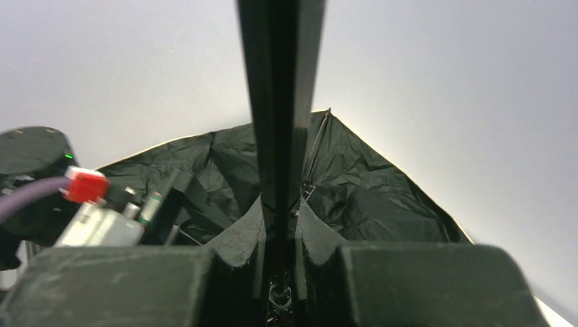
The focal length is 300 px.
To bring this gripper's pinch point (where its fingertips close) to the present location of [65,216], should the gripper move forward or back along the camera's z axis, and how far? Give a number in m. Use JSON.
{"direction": "forward", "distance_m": 0.089}

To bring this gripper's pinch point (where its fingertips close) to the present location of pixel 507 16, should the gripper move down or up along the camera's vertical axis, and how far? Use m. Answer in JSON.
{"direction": "up", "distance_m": 0.213}

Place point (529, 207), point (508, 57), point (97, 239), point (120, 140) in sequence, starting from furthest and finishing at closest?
1. point (120, 140)
2. point (529, 207)
3. point (508, 57)
4. point (97, 239)

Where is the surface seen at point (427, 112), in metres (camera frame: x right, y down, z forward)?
(0.267, -0.097, 0.557)

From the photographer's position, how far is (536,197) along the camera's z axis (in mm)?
457

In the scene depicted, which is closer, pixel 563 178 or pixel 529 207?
pixel 563 178

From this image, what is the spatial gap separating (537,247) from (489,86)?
0.935 feet

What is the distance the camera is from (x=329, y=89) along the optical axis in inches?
30.65

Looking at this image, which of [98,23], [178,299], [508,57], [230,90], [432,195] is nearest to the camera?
[178,299]

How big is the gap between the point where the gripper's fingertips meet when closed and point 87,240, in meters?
0.128

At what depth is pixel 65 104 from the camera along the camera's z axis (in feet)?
1.908

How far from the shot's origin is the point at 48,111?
57.0 centimetres

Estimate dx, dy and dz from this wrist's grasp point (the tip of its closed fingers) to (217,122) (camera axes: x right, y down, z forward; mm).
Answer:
(-195, -132, 691)

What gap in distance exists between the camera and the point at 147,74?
0.646 meters

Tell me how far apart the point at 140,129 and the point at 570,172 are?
0.811 meters

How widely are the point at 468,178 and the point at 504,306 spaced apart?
602mm

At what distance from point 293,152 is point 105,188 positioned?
0.183m

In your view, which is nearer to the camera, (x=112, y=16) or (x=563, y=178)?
(x=563, y=178)

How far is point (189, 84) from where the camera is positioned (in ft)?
2.359

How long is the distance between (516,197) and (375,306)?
58.9 cm

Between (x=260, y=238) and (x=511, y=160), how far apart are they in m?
0.524

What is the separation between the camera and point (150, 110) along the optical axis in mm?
697

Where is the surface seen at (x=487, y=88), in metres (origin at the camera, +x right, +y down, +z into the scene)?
(0.308, -0.114, 0.450)

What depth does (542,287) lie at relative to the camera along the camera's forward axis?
1.687 feet

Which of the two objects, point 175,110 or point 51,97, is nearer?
point 51,97

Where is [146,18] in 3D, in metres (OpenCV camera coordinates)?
(-0.279, -0.287, 0.580)

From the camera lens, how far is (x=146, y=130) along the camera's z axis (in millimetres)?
720
